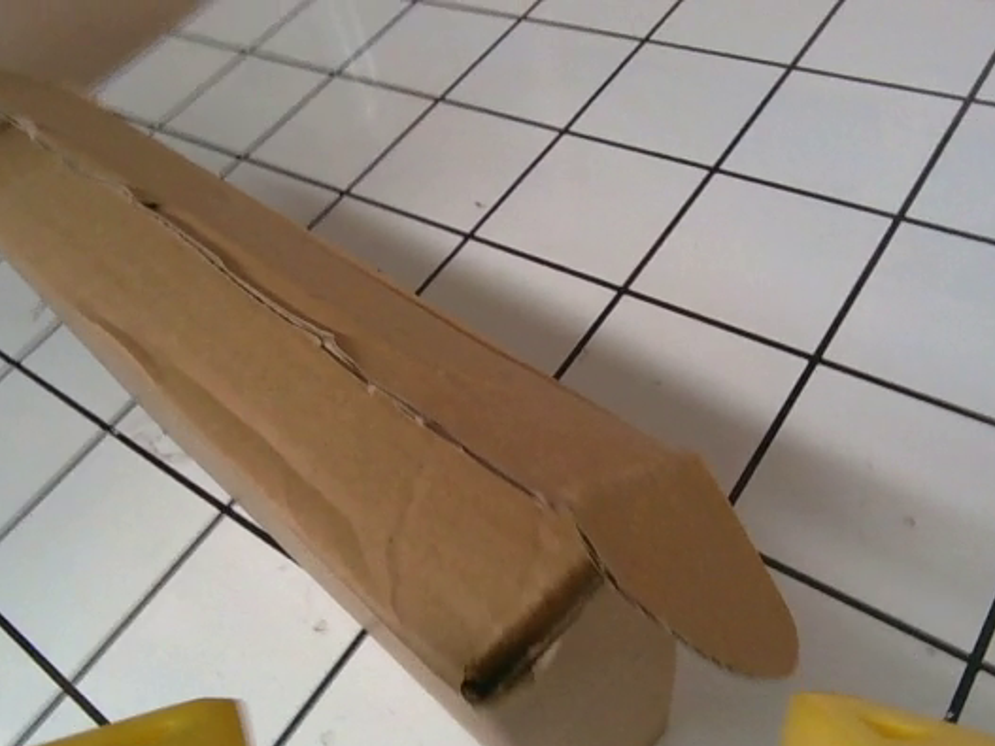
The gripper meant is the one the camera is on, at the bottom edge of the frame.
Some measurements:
how far to the brown corrugated paper box seen at (529, 552) from the fingertips
I need it in cm. Digits only.
4.6
